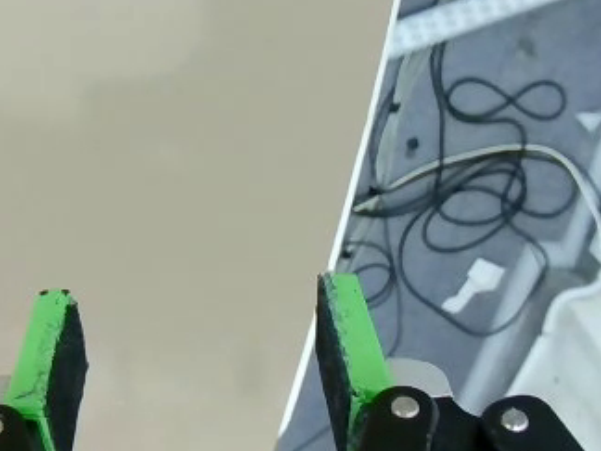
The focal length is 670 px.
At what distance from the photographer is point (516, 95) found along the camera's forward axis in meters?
1.252

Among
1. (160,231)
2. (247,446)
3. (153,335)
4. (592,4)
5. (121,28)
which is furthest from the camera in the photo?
(592,4)

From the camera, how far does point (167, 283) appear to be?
1.060 feet

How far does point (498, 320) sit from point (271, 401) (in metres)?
1.249

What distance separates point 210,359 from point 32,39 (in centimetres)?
19.0

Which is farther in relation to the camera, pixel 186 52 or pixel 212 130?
pixel 212 130

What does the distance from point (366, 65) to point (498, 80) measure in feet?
3.374

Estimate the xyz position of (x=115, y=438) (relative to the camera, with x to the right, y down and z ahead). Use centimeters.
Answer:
(-10.5, 12.8, 37.4)

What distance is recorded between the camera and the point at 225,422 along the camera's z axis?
381 millimetres

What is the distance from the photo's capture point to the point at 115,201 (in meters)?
0.295

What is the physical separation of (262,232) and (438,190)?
1034mm

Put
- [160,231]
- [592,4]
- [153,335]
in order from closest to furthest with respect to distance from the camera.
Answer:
[160,231]
[153,335]
[592,4]

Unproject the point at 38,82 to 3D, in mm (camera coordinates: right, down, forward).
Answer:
(-108, -59, 259)

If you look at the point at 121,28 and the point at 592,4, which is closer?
the point at 121,28

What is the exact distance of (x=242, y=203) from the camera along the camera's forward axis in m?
0.308

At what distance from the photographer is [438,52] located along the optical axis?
1.176 metres

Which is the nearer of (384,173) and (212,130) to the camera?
(212,130)

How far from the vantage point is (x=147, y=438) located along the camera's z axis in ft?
1.239

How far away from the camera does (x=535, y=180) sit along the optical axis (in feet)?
4.447

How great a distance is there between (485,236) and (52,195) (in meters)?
1.221

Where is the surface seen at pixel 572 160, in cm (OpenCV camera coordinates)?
(58.5, -12.7, 135.8)

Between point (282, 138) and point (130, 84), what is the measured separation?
7.1 centimetres

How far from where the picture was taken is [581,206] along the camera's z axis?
141.9cm
